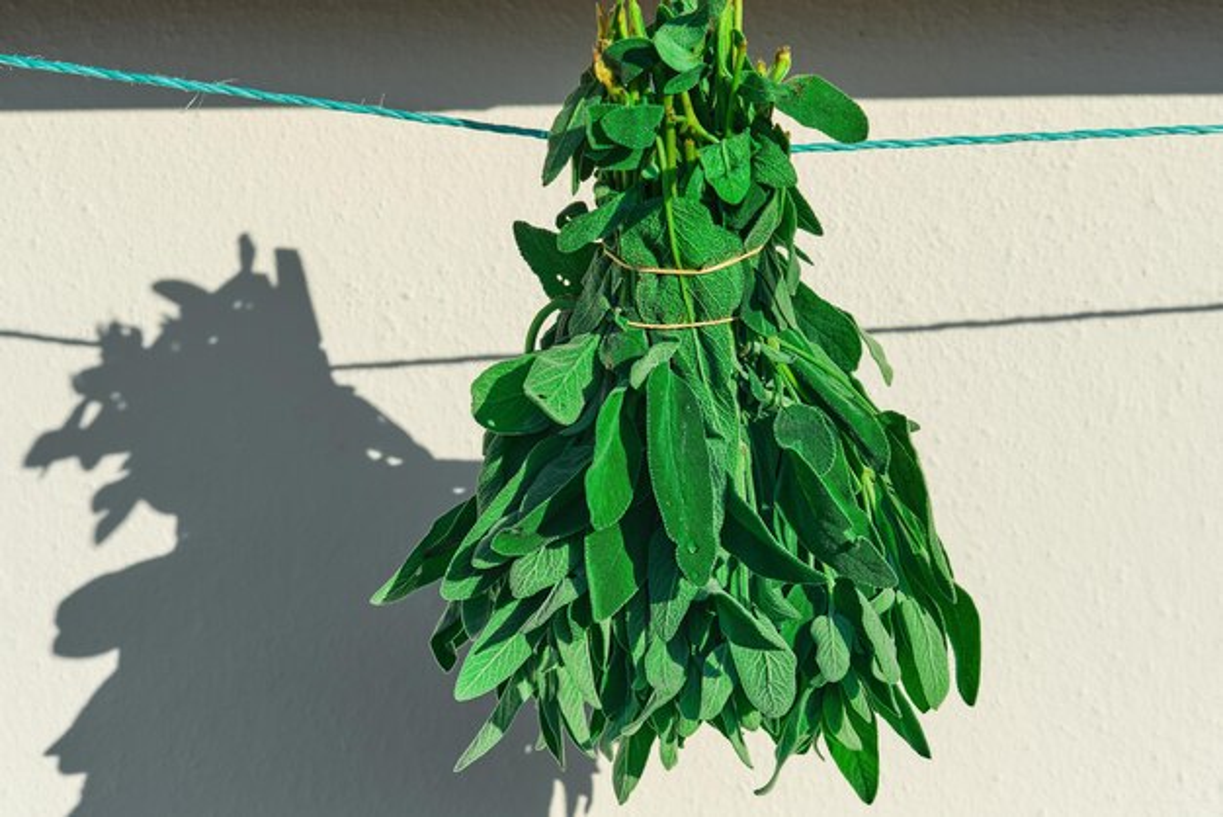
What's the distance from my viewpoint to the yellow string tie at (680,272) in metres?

0.695 m

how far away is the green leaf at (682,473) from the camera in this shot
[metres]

0.668 m

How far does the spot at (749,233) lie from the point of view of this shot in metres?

0.709 m

